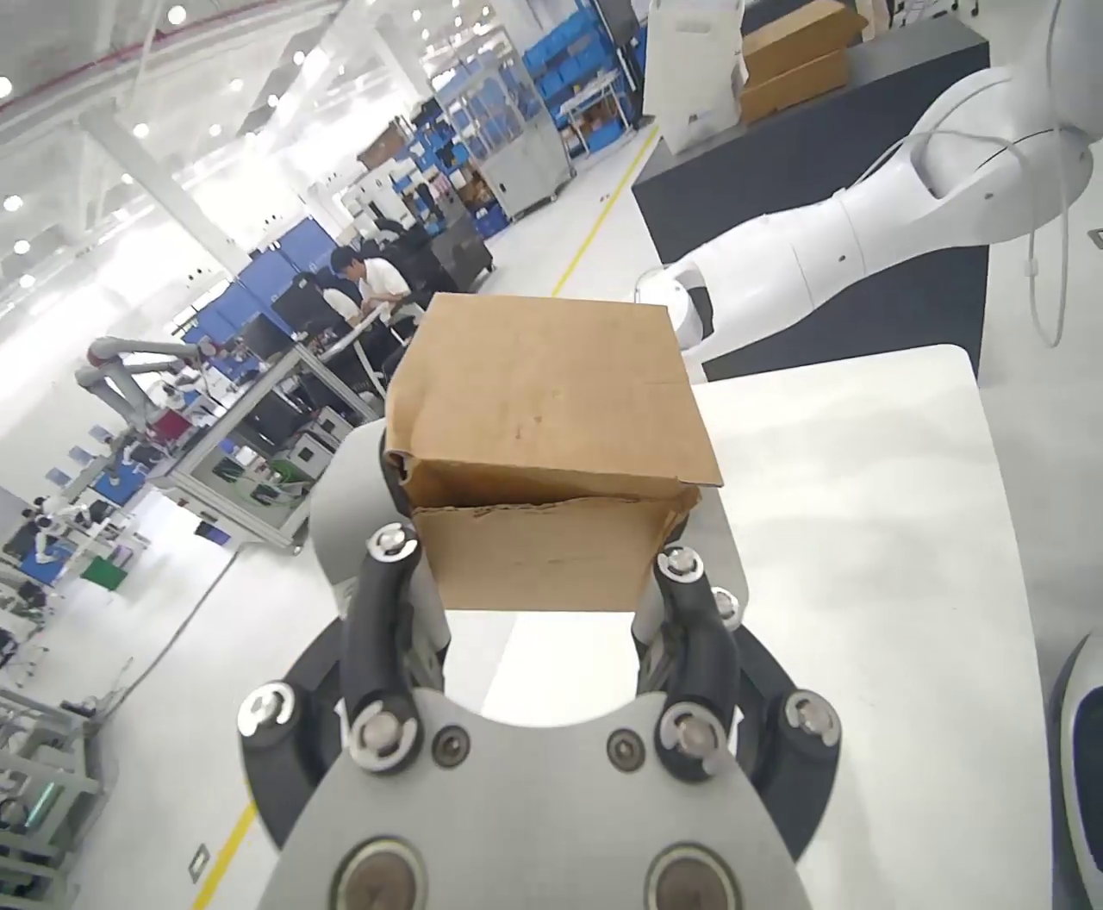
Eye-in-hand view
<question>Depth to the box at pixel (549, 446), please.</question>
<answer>9.9 centimetres.</answer>
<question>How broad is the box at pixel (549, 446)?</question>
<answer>7.9 centimetres.</answer>
